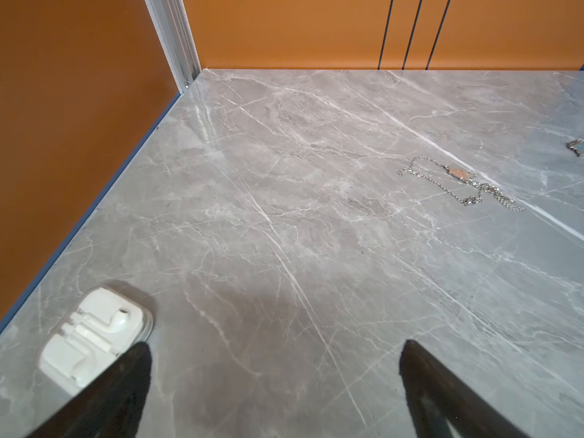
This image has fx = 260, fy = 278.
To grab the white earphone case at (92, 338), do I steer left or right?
left
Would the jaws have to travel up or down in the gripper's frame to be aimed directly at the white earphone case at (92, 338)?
down
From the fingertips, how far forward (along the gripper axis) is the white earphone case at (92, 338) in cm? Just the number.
5.8
